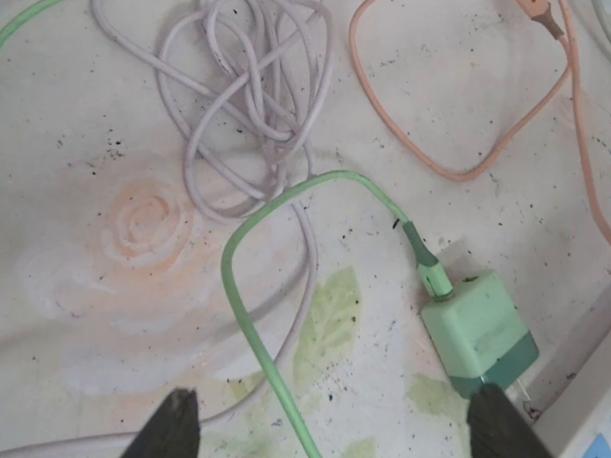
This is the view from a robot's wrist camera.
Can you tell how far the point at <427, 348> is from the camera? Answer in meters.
0.273m

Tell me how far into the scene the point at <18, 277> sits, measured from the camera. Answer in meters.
0.215m

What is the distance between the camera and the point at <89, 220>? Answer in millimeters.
226mm

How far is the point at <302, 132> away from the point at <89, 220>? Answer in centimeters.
9.6cm

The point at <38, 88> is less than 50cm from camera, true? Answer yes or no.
Yes

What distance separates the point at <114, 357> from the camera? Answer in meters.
0.224m

